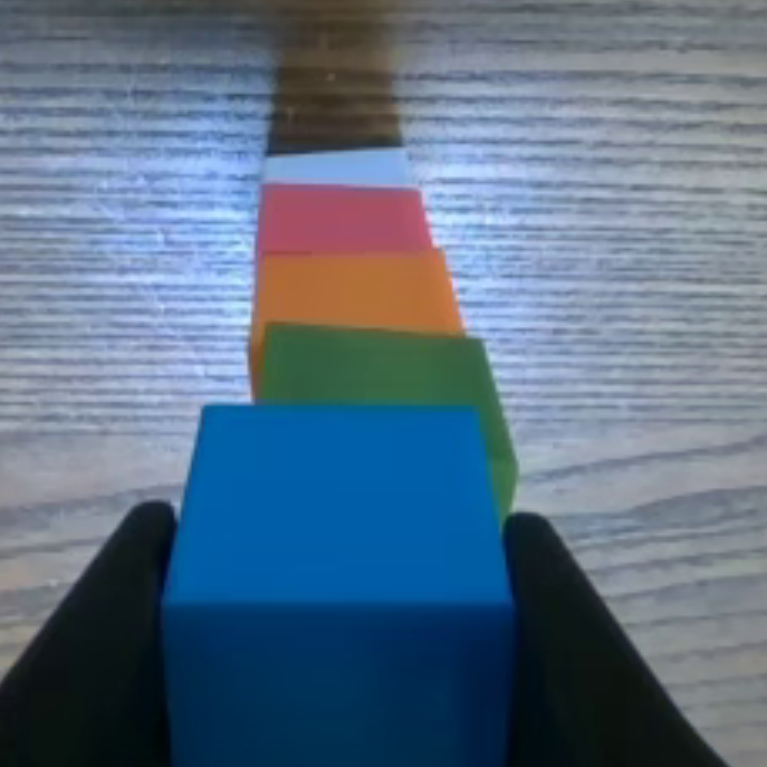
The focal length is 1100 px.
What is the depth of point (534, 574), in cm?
8.3
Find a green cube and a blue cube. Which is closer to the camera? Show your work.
Green cube: pixel (400, 370), depth ≈ 12.2 cm
Blue cube: pixel (333, 604), depth ≈ 7.8 cm
Comparison: 7.8 < 12.2
Closer to the camera: blue cube
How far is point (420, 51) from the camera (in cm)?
19.6
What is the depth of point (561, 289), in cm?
21.4
